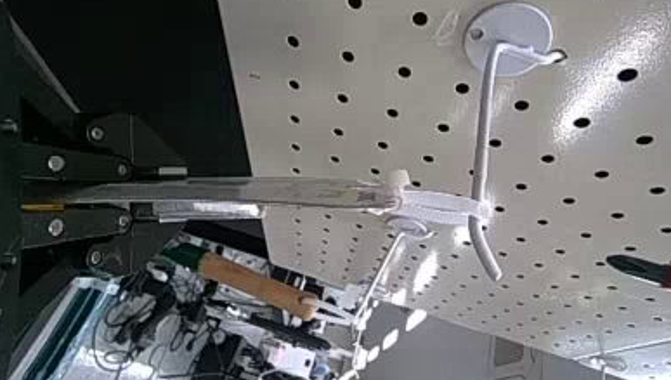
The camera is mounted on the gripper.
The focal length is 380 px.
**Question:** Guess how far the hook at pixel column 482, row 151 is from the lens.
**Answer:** The hook at pixel column 482, row 151 sits about 128mm away.

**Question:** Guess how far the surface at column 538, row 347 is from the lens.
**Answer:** The surface at column 538, row 347 sits about 458mm away.

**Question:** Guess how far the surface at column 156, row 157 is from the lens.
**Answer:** The surface at column 156, row 157 sits about 132mm away.

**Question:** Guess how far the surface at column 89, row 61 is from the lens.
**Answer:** The surface at column 89, row 61 sits about 331mm away.

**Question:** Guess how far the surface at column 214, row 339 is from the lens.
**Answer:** The surface at column 214, row 339 sits about 3451mm away.

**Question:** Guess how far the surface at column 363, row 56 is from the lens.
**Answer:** The surface at column 363, row 56 sits about 184mm away.

